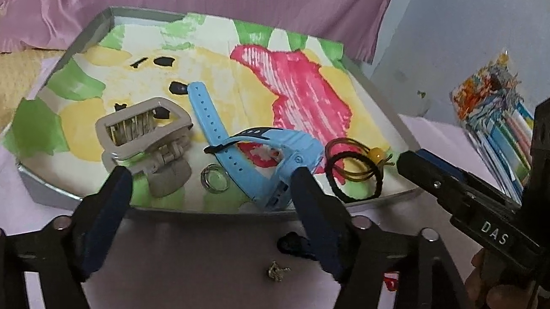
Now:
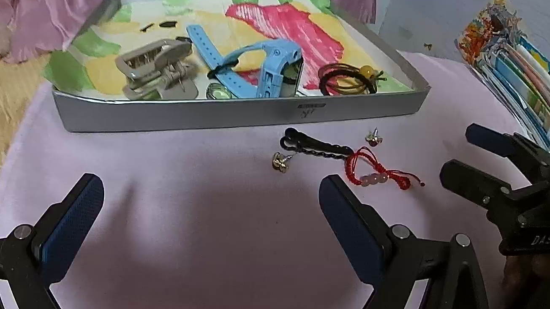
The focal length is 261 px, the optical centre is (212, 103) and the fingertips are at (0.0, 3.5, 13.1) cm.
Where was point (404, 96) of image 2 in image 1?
[409, 193]
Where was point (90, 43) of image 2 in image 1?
[69, 80]
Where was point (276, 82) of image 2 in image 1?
[287, 193]
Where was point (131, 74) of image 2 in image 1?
[113, 154]
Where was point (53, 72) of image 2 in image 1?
[15, 138]
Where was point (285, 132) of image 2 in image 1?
[286, 235]
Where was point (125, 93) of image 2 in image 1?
[104, 162]
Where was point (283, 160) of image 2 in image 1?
[280, 271]
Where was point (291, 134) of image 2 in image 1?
[292, 239]
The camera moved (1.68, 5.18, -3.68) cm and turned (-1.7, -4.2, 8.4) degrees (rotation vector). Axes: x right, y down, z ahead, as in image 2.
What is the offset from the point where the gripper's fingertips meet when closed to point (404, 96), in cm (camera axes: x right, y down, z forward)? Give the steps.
Same point in image 1: (409, 193)
Lens distortion: too large to triangulate
Depth ≈ 19.0 cm
Right of the camera ≈ 17.6 cm
Down from the camera ≈ -0.7 cm
Offset = (right, down, depth) - fingertips = (17.6, -0.7, 19.0) - (0.0, 3.5, 13.1) = (17.6, -4.2, 5.9) cm
Is that point where the fingertips would close? no
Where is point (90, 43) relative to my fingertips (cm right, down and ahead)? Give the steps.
Same point in image 1: (69, 80)
Lens distortion: too large to triangulate
Depth ≈ 23.6 cm
Right of the camera ≈ -12.2 cm
Down from the camera ≈ -6.0 cm
Offset = (right, down, depth) - fingertips = (-12.2, -6.0, 23.6) - (0.0, 3.5, 13.1) = (-12.2, -9.5, 10.5) cm
Is that point where the fingertips would close? no
